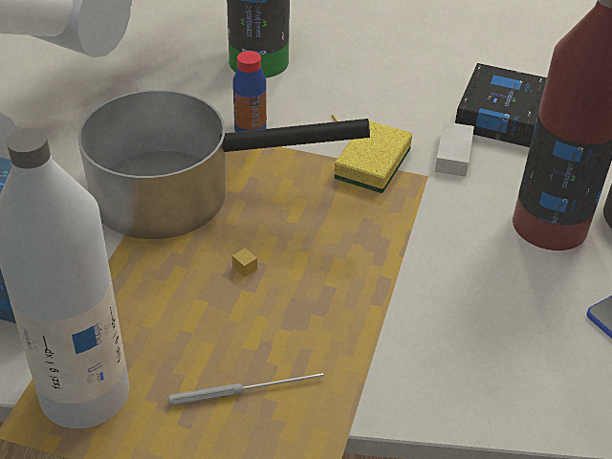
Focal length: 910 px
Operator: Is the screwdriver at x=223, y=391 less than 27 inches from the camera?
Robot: No
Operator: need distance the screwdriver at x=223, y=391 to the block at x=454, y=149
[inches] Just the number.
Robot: 18.2
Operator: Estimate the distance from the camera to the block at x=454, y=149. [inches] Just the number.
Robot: 45.4
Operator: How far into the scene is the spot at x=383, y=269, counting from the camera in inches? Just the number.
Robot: 40.4
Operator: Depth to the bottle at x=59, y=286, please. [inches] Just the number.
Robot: 28.6
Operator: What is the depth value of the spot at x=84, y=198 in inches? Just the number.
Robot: 28.5
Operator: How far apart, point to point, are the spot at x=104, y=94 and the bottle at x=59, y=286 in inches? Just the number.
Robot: 23.3
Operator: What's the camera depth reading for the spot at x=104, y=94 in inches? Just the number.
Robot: 49.8
